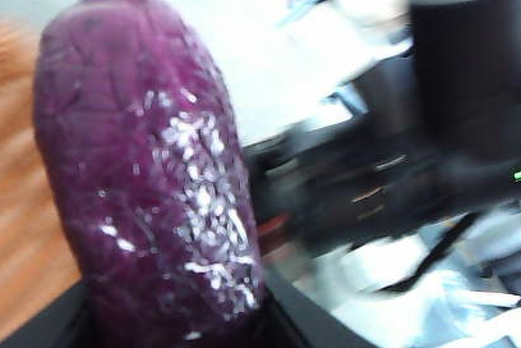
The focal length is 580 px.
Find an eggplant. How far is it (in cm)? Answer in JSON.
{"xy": [147, 202], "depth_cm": 9.3}
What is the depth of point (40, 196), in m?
0.408
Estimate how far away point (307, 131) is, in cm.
31.9
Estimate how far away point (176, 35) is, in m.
0.098
